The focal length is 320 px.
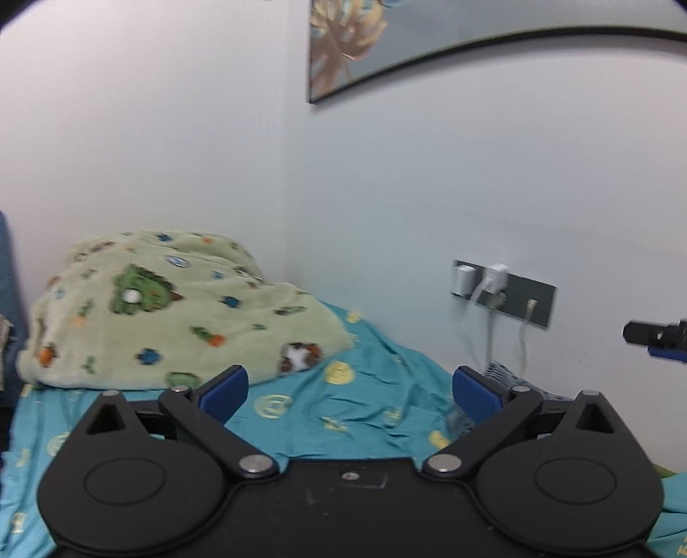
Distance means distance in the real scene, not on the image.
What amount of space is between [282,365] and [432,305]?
0.371 meters

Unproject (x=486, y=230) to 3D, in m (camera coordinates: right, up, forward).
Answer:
(0.269, 0.127, 0.591)

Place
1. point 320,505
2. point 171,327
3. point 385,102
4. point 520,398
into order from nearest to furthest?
point 320,505
point 520,398
point 171,327
point 385,102

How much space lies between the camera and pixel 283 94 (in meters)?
1.157

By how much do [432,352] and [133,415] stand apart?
756 mm

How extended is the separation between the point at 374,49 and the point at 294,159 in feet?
1.930

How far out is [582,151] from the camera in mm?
394

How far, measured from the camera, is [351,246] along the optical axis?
970mm

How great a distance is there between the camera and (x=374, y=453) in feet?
1.464

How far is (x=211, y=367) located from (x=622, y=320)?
0.778 metres

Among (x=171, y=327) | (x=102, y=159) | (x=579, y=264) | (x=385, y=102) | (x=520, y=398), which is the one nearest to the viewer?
(x=520, y=398)

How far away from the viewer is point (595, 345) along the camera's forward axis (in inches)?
17.01

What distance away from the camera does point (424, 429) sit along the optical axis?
484mm

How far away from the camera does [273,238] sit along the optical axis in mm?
1350

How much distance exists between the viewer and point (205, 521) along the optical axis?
0.041 meters

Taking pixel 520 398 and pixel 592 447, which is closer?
pixel 592 447

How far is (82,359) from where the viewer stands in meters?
0.499

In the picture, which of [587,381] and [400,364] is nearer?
[587,381]

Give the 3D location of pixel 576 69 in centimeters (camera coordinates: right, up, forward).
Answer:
(39.4, 39.5, 34.6)

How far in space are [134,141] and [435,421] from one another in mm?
1295

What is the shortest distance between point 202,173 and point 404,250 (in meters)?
0.856

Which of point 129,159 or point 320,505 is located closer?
point 320,505

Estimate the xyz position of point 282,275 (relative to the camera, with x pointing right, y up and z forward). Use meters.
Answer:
(-0.311, 0.083, 1.419)
